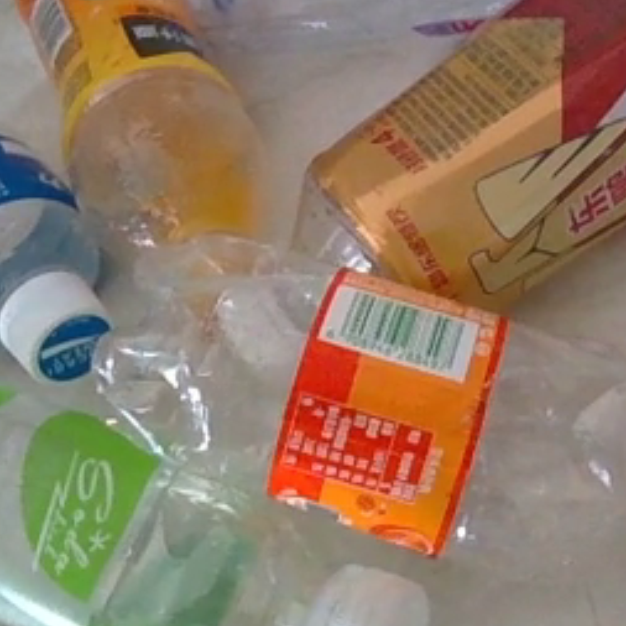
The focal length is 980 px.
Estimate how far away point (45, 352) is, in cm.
29.3
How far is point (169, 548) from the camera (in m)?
0.225
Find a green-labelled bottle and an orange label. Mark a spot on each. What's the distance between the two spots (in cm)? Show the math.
Green-labelled bottle: pixel (82, 530), depth: about 23.1 cm
Orange label: pixel (394, 409), depth: about 20.7 cm
Offset across the image: about 8.1 cm
Depth offset = 23.1 - 20.7 = 2.4 cm
Straight-line distance = sqrt(offset across the image^2 + depth offset^2) = sqrt(8.1^2 + 2.4^2) = 8.4 cm
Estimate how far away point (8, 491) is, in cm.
24.4
